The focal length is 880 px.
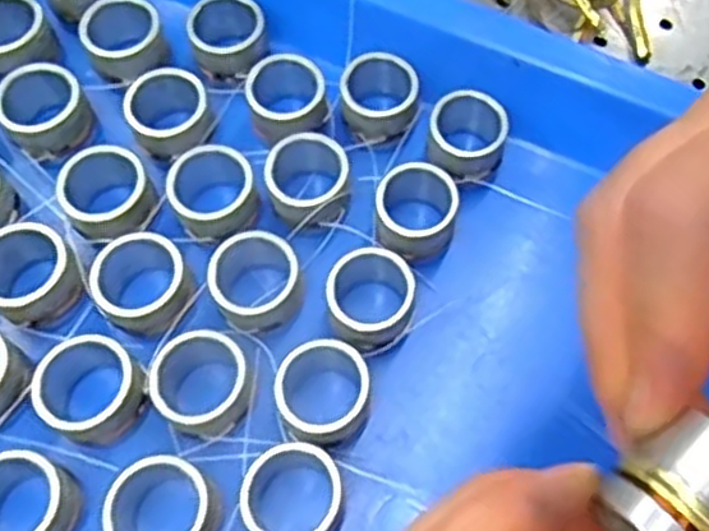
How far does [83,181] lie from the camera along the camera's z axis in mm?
286

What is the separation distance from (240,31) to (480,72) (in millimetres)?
86

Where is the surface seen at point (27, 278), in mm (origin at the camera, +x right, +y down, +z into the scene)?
(-95, 2, 278)

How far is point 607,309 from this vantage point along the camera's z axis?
0.162 meters

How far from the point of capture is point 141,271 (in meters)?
0.278

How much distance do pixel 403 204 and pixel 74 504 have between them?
0.123m

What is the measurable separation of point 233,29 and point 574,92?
119mm

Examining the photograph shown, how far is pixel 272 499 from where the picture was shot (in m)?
0.256

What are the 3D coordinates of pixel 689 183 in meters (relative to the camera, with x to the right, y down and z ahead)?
(0.058, -0.014, 0.147)

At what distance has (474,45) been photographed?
10.84 inches

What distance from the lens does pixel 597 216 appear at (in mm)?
166

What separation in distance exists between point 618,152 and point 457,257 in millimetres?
63

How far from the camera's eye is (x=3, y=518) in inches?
10.03

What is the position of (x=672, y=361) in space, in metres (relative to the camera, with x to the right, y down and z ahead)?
(0.055, 0.016, 0.150)

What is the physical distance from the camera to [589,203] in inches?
6.65

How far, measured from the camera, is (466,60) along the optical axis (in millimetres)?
280
